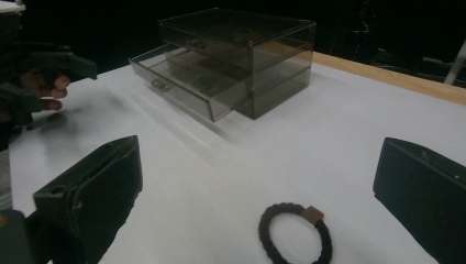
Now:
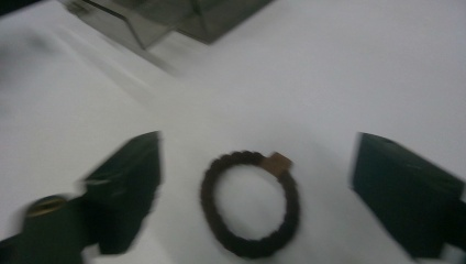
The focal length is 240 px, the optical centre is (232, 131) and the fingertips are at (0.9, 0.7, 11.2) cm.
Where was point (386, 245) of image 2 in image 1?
out of view
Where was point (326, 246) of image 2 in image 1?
out of view
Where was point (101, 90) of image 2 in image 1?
[171, 145]
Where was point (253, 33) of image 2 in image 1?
[287, 114]
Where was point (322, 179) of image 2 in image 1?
[347, 229]
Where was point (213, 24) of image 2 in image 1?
[259, 105]
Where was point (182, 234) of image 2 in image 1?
[247, 259]
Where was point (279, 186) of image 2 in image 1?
[315, 231]
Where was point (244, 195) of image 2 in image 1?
[290, 235]
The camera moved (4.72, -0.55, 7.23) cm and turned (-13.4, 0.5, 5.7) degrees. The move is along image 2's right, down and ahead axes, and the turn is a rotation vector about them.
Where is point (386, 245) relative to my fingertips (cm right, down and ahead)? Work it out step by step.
In image 1: out of view, so can't triangulate
Depth ≈ 11.9 cm
Right of the camera = (x - centre x) × depth / focal length = (386 - 232) × 11.9 / 240 = 7.6 cm
Down from the camera = (y - centre y) × depth / focal length = (245 - 131) × 11.9 / 240 = 5.7 cm
Offset = (right, down, depth) - fingertips = (7.6, 5.7, 11.9) - (0.9, 0.7, 11.2) = (6.7, 5.0, 0.7) cm
Between the fingers? no
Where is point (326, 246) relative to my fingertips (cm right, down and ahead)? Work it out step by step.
In image 1: out of view, so can't triangulate
Depth ≈ 12.3 cm
Right of the camera = (x - centre x) × depth / focal length = (326 - 232) × 12.3 / 240 = 4.8 cm
Down from the camera = (y - centre y) × depth / focal length = (246 - 131) × 12.3 / 240 = 5.9 cm
Offset = (right, down, depth) - fingertips = (4.8, 5.9, 12.3) - (0.9, 0.7, 11.2) = (3.9, 5.2, 1.1) cm
Between the fingers? no
